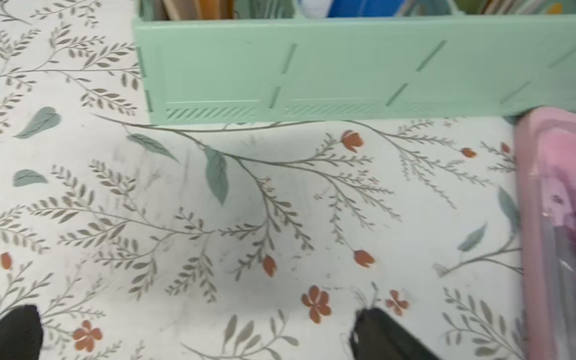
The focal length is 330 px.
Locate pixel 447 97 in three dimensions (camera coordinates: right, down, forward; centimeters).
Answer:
(10.1, -5.3, 25.1)

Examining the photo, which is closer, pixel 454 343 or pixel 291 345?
pixel 291 345

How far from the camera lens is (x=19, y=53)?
211mm

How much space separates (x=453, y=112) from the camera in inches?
10.74

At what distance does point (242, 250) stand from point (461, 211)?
146 millimetres

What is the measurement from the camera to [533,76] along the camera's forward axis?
24.4 centimetres

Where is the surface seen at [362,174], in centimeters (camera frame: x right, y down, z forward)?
(4.6, -0.5, 24.8)

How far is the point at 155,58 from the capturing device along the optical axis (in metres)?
0.161

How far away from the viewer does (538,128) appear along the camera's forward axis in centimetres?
27.3

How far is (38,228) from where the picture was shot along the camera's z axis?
0.179 m

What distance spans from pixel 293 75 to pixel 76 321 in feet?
0.586

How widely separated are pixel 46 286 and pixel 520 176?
1.012 ft

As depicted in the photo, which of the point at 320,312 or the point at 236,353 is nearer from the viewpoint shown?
the point at 236,353

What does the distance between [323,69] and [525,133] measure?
16.1 cm

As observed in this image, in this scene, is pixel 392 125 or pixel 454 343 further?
pixel 392 125

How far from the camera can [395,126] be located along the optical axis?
26.6cm

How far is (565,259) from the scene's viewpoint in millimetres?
247

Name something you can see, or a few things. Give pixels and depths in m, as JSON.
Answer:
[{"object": "green file rack", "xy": [357, 76], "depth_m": 0.210}]
